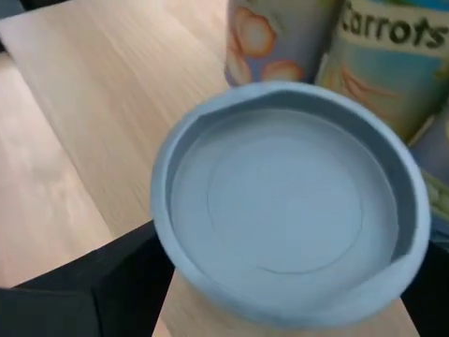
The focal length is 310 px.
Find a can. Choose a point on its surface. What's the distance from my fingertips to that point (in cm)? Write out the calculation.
Where the fingertips would meet: pixel (283, 222), depth ≈ 10.9 cm
Can: pixel (278, 29), depth ≈ 15.4 cm
Forward = object depth - fingertip depth = 15.4 - 10.9 = 4.5 cm
Right of the fingertips ≈ 0.2 cm
Down from the fingertips ≈ -9.0 cm
Distance = √(forward² + right² + down²) = √(4.5² + 0.2² + (-9.0)²) = 10.1 cm
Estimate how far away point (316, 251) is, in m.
0.073
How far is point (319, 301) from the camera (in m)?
0.066
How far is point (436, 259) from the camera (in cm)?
7.8
